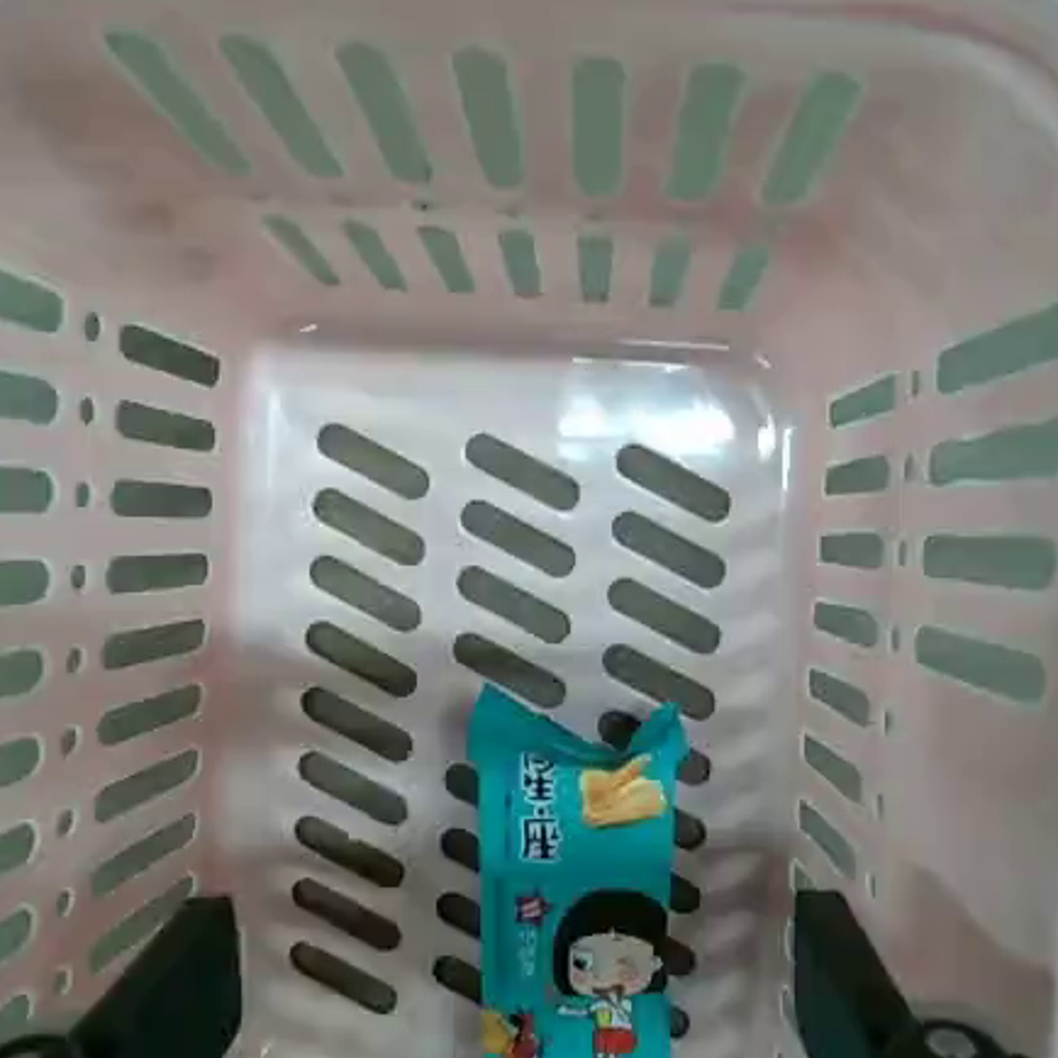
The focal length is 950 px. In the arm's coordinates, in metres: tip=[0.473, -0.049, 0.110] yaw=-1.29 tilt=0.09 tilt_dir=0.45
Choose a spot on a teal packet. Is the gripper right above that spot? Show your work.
Teal packet: at (576, 893)
Going straight down, the gripper lands at: (546, 791)
Gap right in the image ≈ 0.006 m
Gap up in the image ≈ -0.025 m
Image right, in the arm's axes = (cos(yaw), sin(yaw)) = (cos(-1.29), sin(-1.29)) = (0.277, -0.961)
Image up, in the arm's axes = (-sin(yaw), cos(yaw)) = (0.961, 0.277)
Move = gap right × image right + gap up × image up = 0.006 × (0.277, -0.961) + (-0.025) × (0.961, 0.277) = (-0.022, -0.013) m
Target = tip + move = (0.473, -0.049) + (-0.022, -0.013) = (0.451, -0.062) m
Length of the move = √((-0.022)² + (-0.013)²) = 0.026 m
Lined up (within 0.02 m)? 0.026 ≥ 0.02, so no
